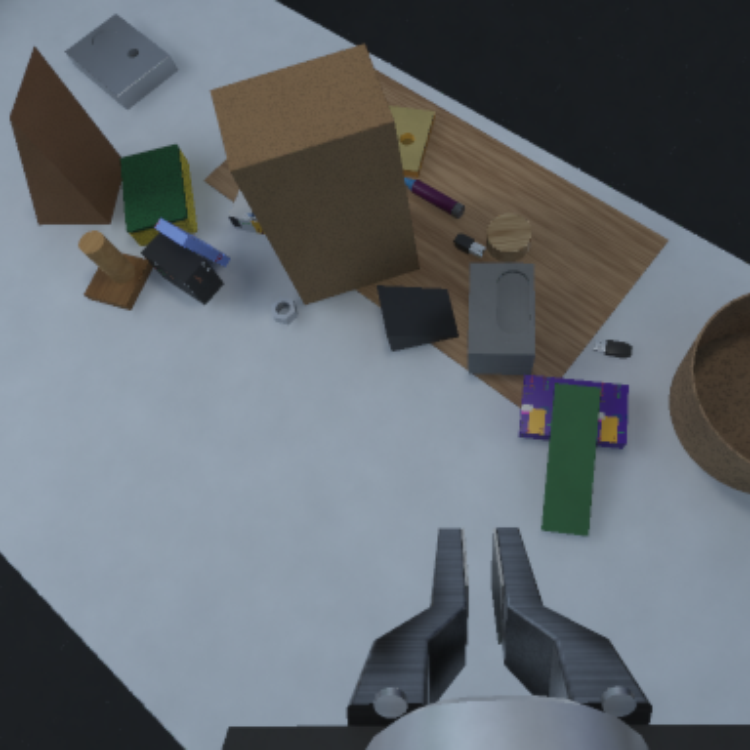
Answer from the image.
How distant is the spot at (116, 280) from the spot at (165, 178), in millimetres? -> 137
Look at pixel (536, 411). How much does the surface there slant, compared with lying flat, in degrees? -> 0
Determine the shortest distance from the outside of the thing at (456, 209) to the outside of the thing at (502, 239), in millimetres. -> 41
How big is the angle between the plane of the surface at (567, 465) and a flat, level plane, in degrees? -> 13
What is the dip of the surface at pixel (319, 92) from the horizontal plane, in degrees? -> 0
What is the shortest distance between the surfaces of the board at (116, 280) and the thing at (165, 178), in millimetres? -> 18
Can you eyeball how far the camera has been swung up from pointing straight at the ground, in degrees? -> 23
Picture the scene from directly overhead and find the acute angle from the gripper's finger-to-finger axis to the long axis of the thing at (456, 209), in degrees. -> 37
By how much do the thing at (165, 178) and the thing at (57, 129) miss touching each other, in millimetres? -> 15
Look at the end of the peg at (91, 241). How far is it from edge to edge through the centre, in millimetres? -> 28
